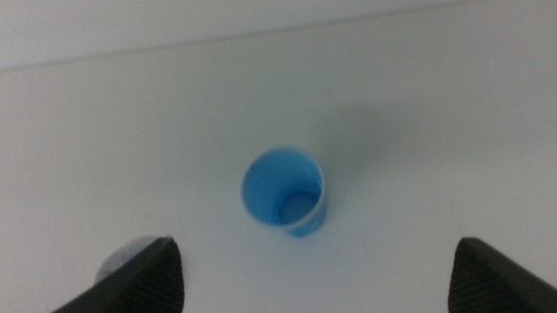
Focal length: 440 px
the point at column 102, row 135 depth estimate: 52.5 centimeters
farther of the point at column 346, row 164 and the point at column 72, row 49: the point at column 72, row 49
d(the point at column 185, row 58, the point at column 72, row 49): 14.0 centimeters
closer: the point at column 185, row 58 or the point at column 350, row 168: the point at column 350, row 168
